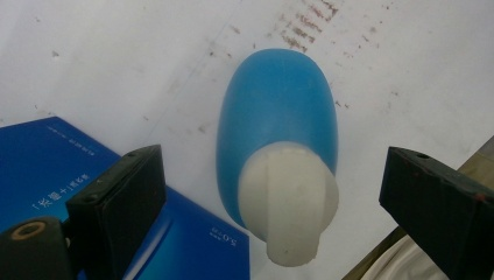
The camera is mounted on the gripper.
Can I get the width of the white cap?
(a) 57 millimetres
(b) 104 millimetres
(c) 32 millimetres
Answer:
c
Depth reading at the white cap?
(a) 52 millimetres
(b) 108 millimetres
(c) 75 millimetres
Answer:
c
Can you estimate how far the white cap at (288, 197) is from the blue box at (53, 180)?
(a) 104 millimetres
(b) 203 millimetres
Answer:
b
